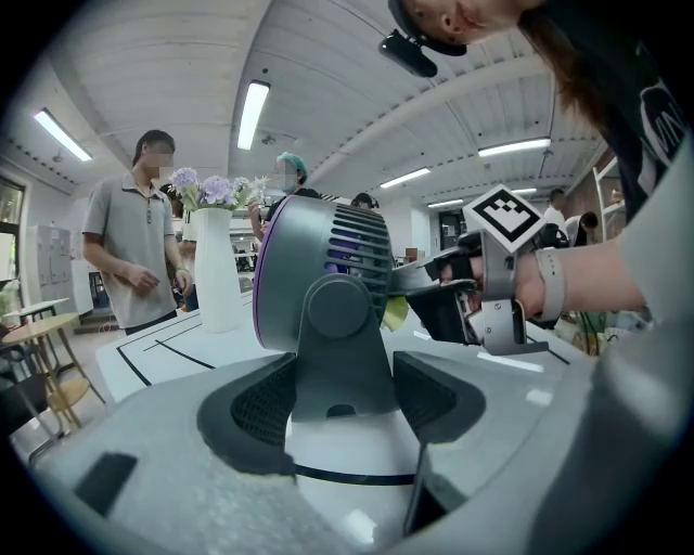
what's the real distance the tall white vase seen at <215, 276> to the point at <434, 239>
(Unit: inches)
243.6

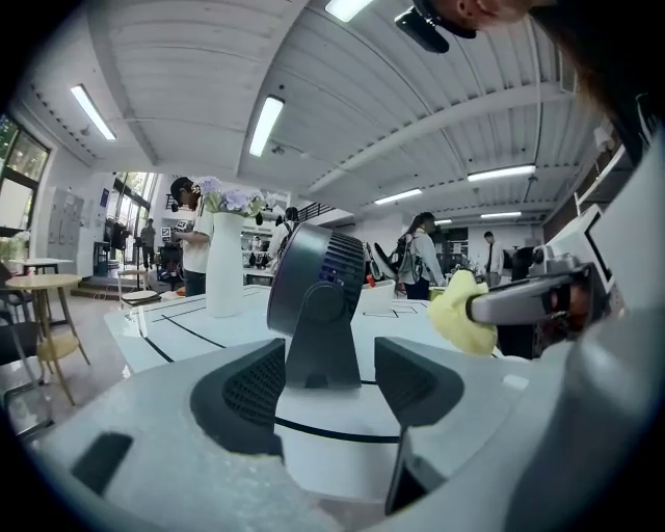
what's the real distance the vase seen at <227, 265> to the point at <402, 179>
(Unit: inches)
154.9

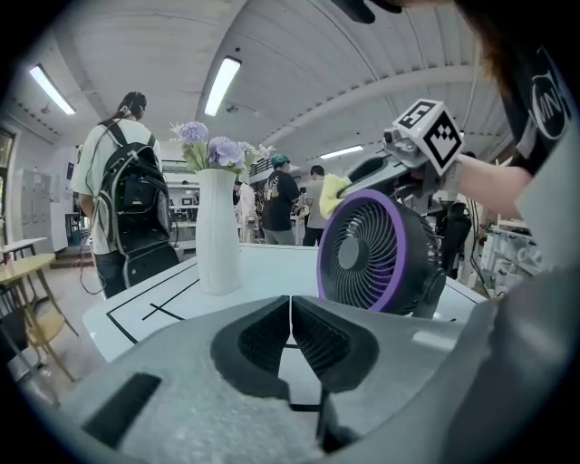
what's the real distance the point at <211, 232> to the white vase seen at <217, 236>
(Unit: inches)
0.5

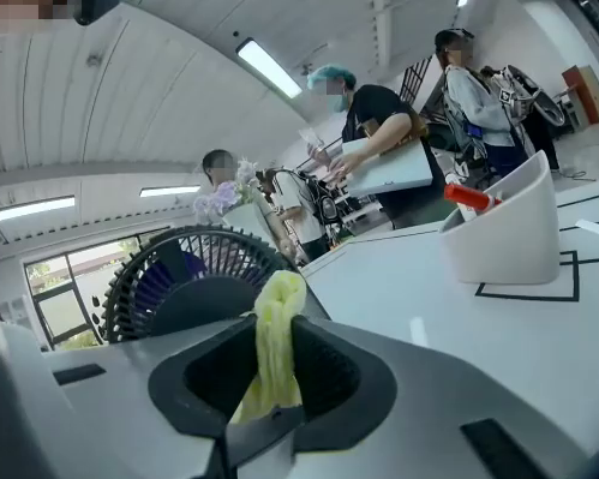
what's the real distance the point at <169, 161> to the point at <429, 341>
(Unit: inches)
135.5

